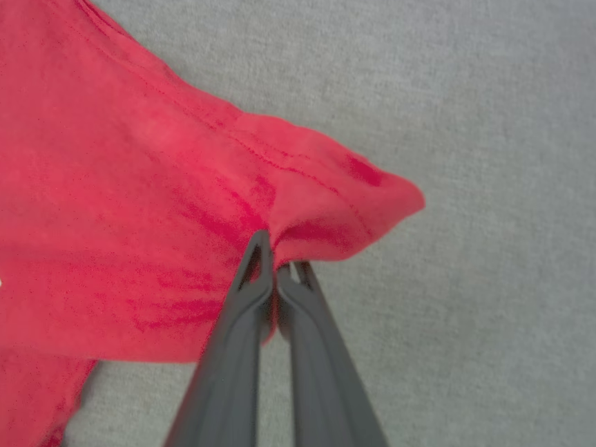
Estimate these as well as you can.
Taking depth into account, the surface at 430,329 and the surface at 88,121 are 205 mm apart.
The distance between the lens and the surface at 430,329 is 177 mm.
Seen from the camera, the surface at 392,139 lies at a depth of 185 mm.
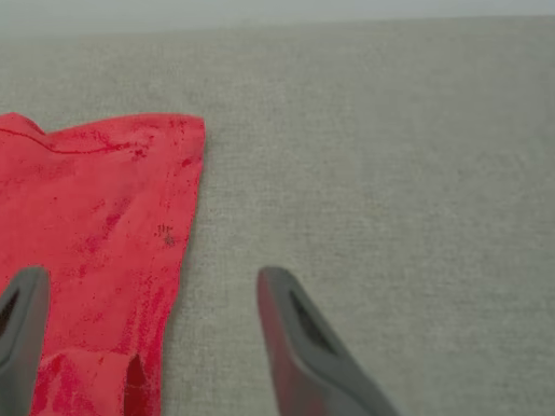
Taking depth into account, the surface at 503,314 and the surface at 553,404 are 38 mm apart.
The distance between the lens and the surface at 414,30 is 393 mm.
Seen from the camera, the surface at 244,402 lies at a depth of 194 mm.
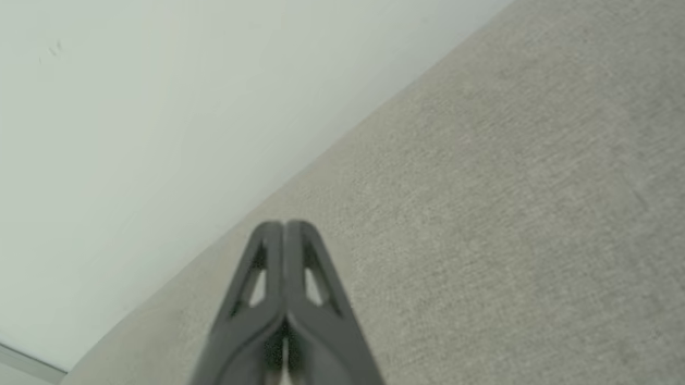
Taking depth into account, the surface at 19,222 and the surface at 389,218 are 679 mm apart.
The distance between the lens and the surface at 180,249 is 798 mm.
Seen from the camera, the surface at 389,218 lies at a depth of 337 mm.
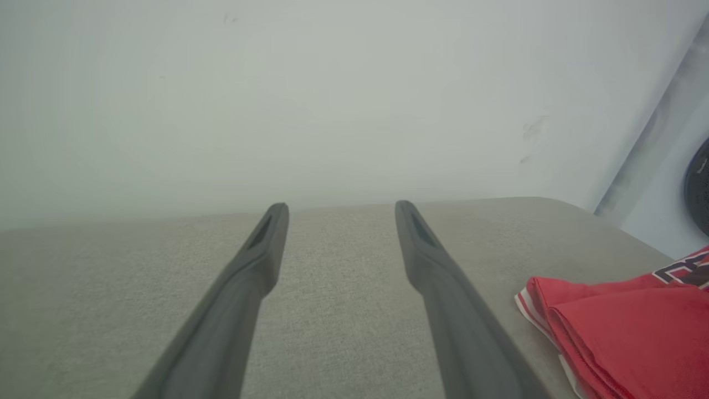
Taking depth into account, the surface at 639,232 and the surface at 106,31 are 1381 mm apart.
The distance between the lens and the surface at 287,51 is 459 mm.
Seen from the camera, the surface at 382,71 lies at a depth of 521 mm.
